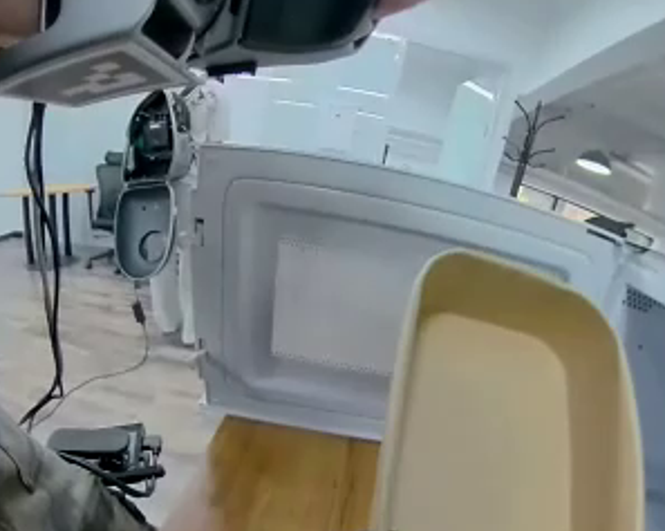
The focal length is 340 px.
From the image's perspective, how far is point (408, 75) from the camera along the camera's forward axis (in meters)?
3.25

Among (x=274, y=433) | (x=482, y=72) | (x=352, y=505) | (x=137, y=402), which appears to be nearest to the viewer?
(x=352, y=505)

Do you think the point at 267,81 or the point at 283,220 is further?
the point at 267,81

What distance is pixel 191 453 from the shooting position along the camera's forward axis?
1.18 m

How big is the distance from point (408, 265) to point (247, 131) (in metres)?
3.45

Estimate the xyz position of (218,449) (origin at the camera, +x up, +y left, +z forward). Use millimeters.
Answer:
(-172, 118, 293)

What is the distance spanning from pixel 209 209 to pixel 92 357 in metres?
1.98

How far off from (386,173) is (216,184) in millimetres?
128

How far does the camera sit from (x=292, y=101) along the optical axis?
322.1 centimetres

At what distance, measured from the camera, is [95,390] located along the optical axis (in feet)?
4.77

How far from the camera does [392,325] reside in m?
0.29

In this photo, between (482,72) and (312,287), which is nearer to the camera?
(312,287)

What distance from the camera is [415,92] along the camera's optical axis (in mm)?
3457

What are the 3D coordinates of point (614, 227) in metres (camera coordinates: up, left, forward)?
(0.221, -1.078, 1.102)

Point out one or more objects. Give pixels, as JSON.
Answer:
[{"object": "food container", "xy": [525, 411]}]

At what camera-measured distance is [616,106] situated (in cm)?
351.9

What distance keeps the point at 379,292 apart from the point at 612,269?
0.21 meters

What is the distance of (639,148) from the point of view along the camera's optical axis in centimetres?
372.8
